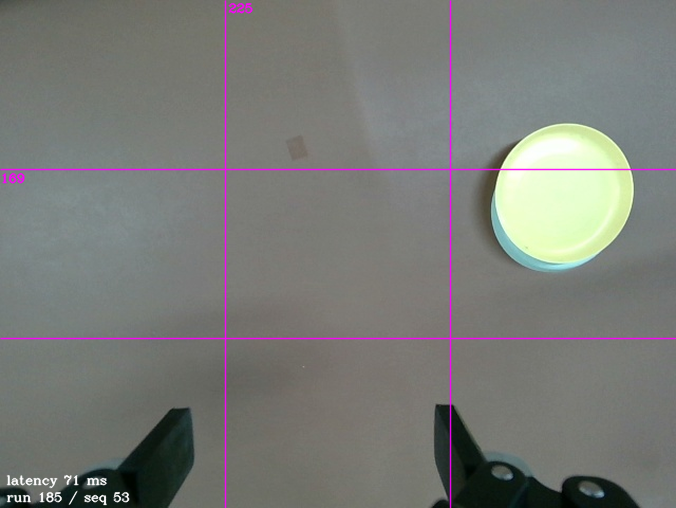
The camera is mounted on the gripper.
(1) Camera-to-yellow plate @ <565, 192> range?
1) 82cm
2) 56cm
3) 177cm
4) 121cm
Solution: 2)
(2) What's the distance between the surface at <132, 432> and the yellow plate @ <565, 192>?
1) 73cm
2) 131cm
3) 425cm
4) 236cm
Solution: 1)
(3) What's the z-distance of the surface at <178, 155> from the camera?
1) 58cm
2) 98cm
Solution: 1)
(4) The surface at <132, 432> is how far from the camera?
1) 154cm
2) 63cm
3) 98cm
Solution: 2)
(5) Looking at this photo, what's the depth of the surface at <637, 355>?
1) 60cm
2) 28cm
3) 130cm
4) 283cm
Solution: 1)
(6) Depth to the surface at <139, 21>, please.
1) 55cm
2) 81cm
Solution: 1)
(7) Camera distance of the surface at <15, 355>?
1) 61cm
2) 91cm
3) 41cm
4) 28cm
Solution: 1)
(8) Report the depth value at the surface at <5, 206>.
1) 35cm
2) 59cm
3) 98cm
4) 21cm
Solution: 2)
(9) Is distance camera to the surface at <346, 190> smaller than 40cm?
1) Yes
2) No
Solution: 2)
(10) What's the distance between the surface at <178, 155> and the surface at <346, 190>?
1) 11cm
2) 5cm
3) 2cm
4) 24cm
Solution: 4)
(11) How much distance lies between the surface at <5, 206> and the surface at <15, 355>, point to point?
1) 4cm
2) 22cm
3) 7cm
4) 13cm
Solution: 2)
